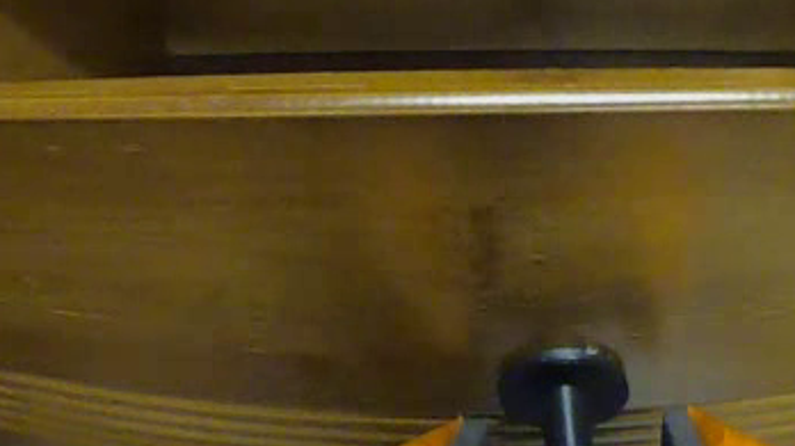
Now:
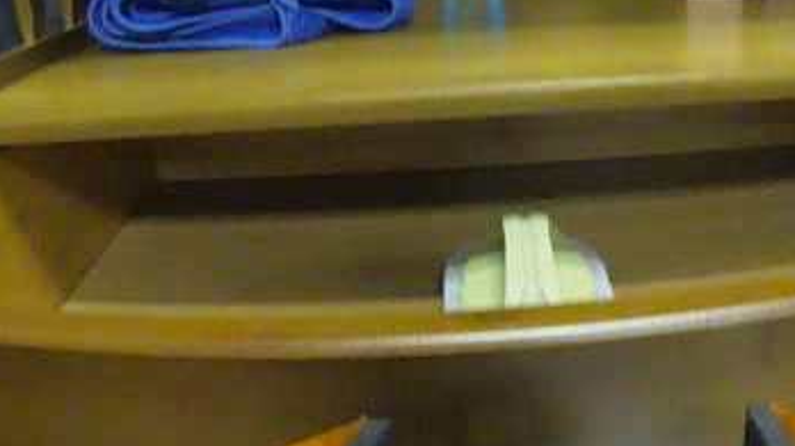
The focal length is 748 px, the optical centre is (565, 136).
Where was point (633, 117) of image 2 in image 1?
[680, 11]
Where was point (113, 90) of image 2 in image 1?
out of view
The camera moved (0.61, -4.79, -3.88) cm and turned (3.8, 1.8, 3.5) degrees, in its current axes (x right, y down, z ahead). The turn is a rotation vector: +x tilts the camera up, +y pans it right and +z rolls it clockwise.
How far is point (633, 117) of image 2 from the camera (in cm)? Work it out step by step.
Match in image 1: (680, 11)
Lens distortion: too large to triangulate
Estimated depth ~ 50.1 cm
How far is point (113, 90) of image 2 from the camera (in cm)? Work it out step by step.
Match in image 1: out of view, so can't triangulate
Estimated depth ~ 31.3 cm
